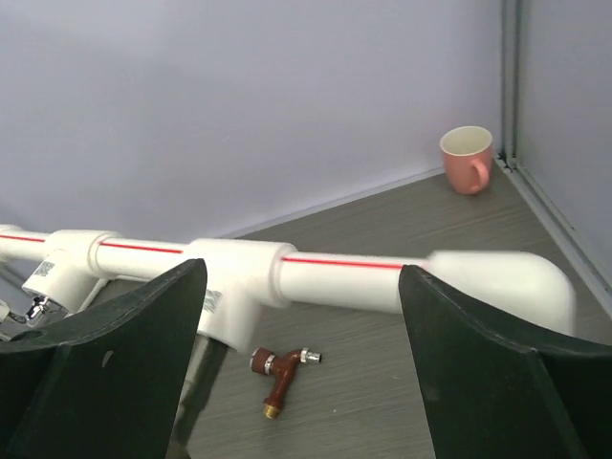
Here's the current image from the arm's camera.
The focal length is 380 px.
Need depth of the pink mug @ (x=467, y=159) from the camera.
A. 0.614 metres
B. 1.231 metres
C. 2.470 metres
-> A.
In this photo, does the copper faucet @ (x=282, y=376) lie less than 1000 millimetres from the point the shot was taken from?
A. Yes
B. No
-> A.
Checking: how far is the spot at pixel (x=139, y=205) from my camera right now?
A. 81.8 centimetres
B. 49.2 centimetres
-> A.
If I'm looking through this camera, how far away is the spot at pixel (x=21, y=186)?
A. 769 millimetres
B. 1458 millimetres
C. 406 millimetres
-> A.
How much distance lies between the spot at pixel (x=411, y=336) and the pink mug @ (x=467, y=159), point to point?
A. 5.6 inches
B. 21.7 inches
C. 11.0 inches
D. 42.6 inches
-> B.
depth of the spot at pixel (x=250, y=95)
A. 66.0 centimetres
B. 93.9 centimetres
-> A.
